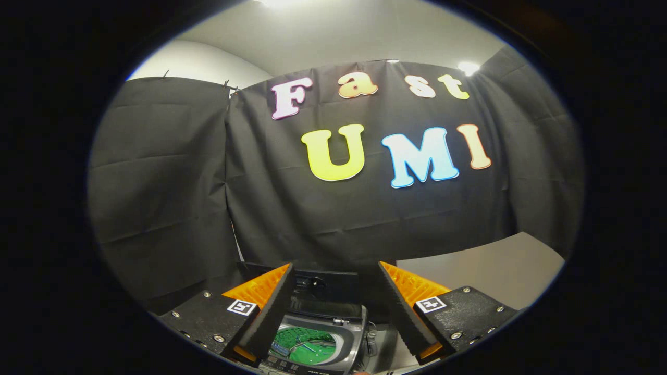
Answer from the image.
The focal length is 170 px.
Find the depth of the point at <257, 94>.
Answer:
33.6in.
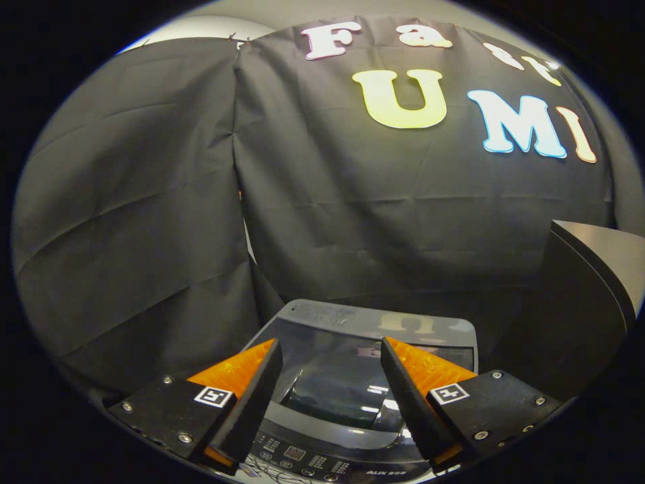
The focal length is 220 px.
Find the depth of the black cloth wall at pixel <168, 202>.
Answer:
20.8in.
